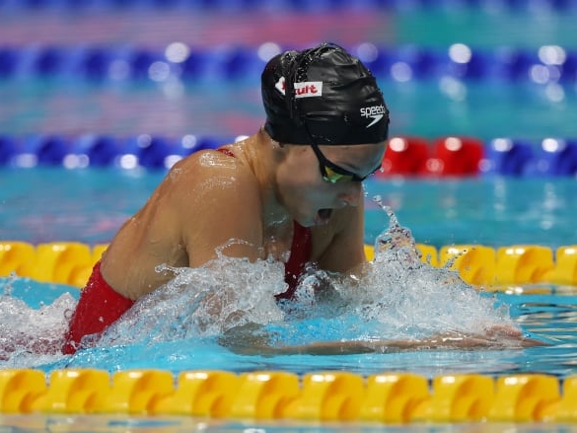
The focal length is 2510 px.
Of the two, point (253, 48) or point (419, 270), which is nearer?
point (419, 270)

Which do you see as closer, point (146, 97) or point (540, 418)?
point (540, 418)

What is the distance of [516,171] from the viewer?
1526 centimetres

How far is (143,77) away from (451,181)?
7.45 m

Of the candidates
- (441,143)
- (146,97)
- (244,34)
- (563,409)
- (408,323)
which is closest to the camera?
(563,409)

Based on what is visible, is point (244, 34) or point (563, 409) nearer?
point (563, 409)

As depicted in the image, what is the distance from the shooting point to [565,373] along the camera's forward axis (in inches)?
270

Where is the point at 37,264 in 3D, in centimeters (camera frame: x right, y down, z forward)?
(-103, 20, 1030)

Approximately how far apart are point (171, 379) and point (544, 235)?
5280 millimetres

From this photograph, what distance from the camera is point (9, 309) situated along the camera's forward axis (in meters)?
8.08

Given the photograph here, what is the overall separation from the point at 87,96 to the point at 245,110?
7.54 ft

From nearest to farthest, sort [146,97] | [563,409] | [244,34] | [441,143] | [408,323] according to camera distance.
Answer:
[563,409], [408,323], [441,143], [146,97], [244,34]

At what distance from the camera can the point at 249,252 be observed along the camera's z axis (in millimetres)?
6507

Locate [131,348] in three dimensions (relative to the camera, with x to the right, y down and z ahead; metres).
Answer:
(-0.45, 0.38, 7.14)

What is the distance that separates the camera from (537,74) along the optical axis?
20.9 meters

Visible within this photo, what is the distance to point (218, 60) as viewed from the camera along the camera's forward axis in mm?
21920

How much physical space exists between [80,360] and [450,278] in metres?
1.24

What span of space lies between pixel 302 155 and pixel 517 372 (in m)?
0.87

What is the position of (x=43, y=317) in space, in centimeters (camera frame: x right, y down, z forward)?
(-79, 32, 806)

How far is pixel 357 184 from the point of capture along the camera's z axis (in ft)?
21.5

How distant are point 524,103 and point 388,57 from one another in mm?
2448

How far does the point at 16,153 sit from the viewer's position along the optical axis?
16.0 meters

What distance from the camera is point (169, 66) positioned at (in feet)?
72.7
